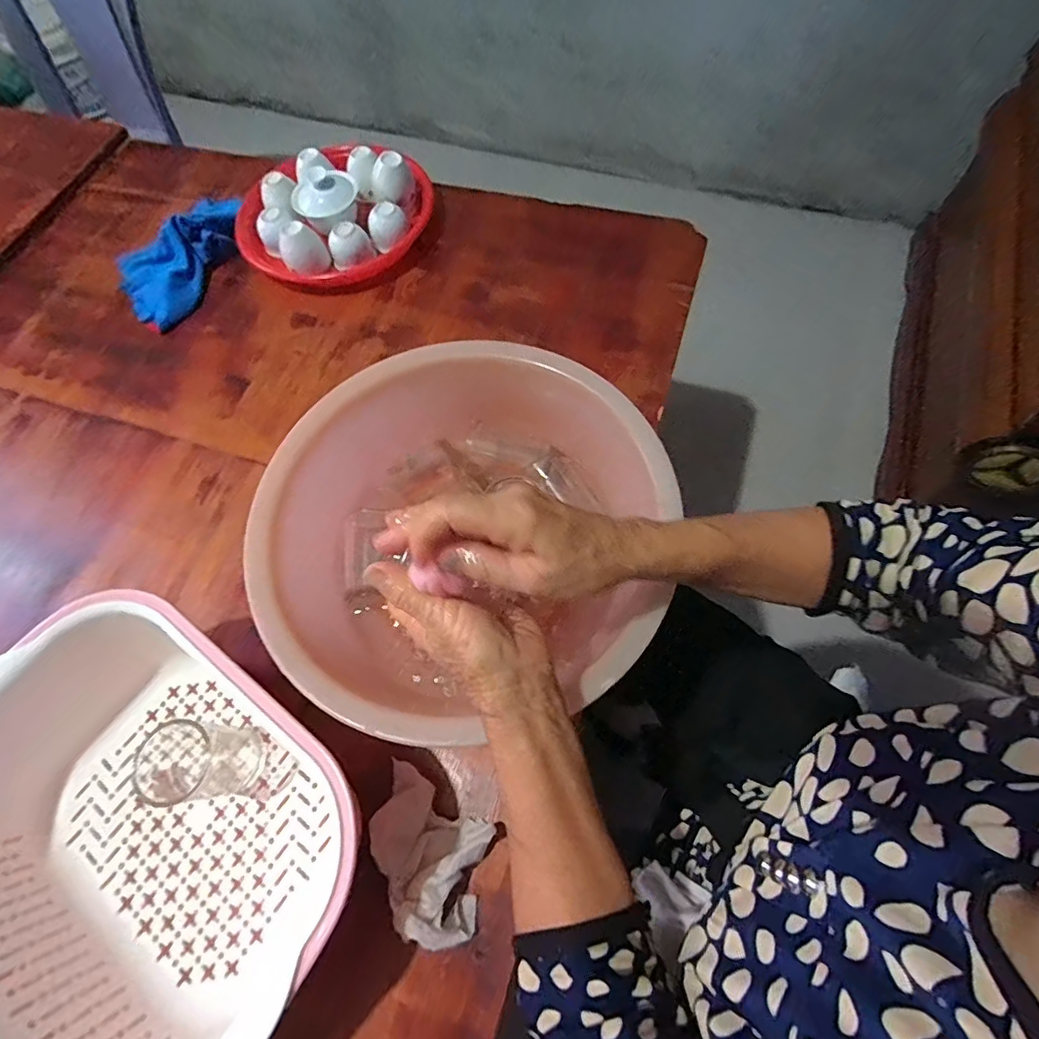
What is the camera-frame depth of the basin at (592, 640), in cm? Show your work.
Edge pixels: (249, 515), (683, 515)
True span across the line of sight ≈ 37.8 cm
Span in the image = 683 - 249 = 434 px
Focal length ≈ 530 px
Distance from the camera = focal length * true span / span in the image = 530 * 37.8 / 434 = 46.2 cm
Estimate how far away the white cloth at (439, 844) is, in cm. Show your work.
Edge pixels: (418, 770), (419, 948)
True span across the line of sight ≈ 13.3 cm
Span in the image = sqrt((419 - 418)^2 + (948 - 770)^2) = 178 px
Distance from the camera = focal length * true span / span in the image = 530 * 13.3 / 178 = 39.6 cm
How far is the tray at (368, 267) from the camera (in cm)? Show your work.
Edge pixels: (236, 218), (432, 218)
True span across the line of sight ≈ 24.9 cm
Span in the image = 432 - 236 = 196 px
Distance from the camera = focal length * true span / span in the image = 530 * 24.9 / 196 = 67.3 cm
